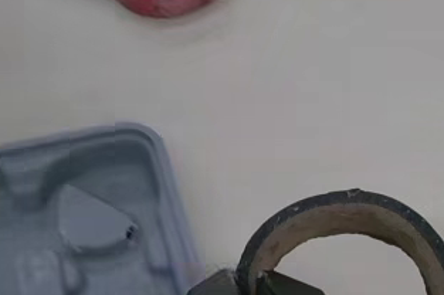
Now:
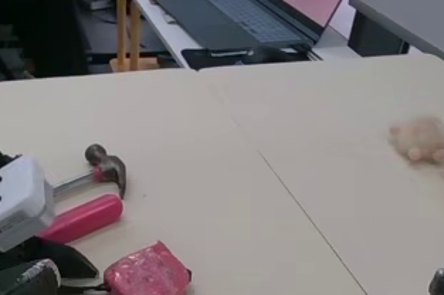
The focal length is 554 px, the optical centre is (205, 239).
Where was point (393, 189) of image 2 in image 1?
out of view
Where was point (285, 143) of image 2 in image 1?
out of view
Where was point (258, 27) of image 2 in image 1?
out of view
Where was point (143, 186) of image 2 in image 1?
out of view
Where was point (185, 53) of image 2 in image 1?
out of view
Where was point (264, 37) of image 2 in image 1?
out of view
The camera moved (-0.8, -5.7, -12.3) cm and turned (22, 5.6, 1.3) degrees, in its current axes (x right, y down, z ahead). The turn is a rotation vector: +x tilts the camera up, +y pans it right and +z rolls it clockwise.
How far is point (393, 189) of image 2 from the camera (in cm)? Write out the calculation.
Same point in image 1: out of view, so can't triangulate
Depth by eye ≈ 55.0 cm
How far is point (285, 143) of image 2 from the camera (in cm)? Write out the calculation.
Same point in image 1: out of view, so can't triangulate
Depth by eye ≈ 60.2 cm
